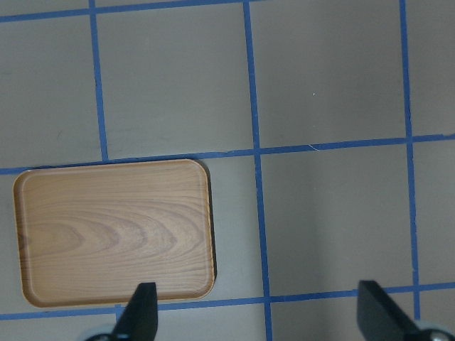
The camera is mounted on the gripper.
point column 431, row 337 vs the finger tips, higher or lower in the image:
Lower.
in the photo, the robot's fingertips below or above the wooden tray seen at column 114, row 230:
Below.
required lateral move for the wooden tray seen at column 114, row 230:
Left.
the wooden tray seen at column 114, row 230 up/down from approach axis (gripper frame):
Down: 7.9 cm.
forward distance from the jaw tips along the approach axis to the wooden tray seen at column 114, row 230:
36.4 cm.
